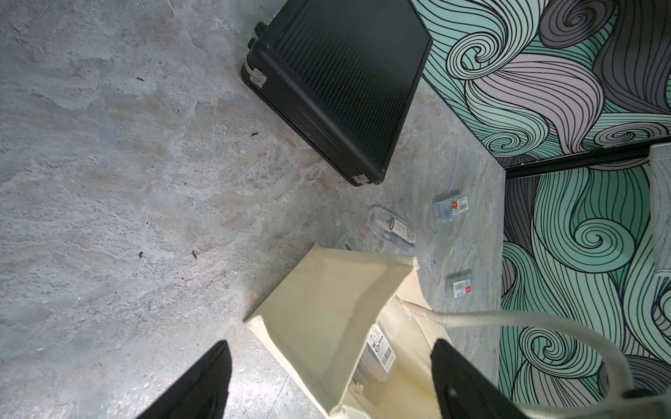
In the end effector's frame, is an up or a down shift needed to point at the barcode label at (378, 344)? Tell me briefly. Go down.
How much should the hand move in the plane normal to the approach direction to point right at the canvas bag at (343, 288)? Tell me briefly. Move 12 millimeters to the right and 69 millimeters down.
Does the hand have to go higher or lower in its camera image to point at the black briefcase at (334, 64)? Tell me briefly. Go up to aim at the black briefcase.
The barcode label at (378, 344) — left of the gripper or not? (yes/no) no
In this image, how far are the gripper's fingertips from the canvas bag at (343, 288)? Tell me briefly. I'd put it at 125 millimeters.
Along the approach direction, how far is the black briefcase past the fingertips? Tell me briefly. Approx. 267 millimeters.
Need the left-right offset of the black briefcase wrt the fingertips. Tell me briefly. Probably 4 millimeters to the right.
